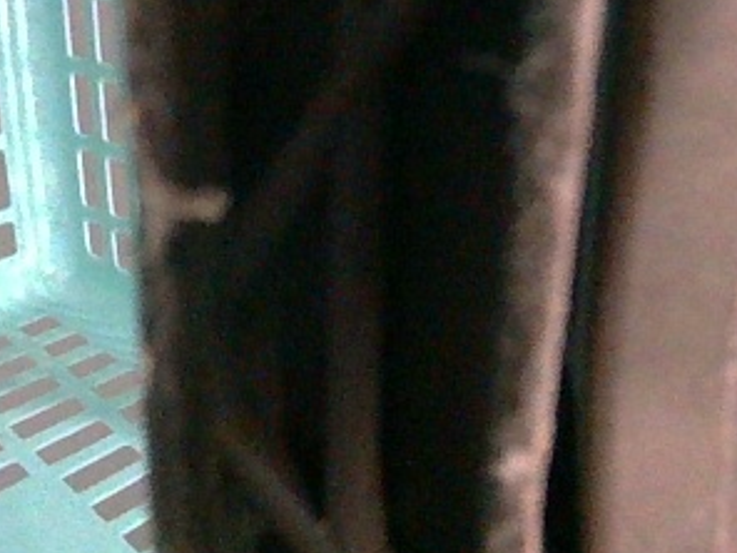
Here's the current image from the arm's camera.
Let me know the depth of point [113, 210]. In cm, please.
Answer:
33.9 centimeters
What's the depth to point [31, 302]? In cm, please.
Answer:
34.6 centimeters
Point [63, 195] — depth? In cm, please.
Answer:
34.7 centimeters
Tell me the distance from the viewpoint to point [80, 442]. In cm, please.
Answer:
29.2 centimeters
Give me the depth of point [11, 467]. In cm, please.
Answer:
28.2 centimeters
Camera distance of point [61, 457]? In cm, please.
Answer:
28.7 centimeters
